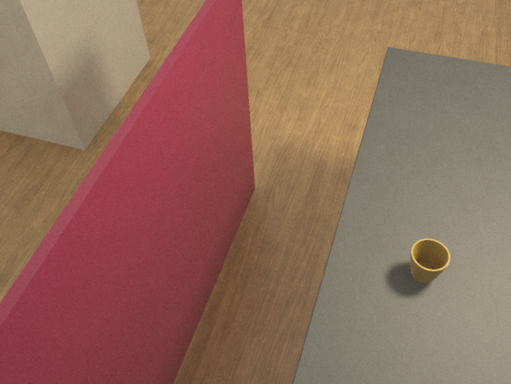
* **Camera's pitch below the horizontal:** 52 deg
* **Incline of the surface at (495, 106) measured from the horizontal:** 0 deg
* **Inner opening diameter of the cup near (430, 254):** 53 millimetres
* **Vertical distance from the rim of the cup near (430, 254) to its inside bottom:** 51 millimetres
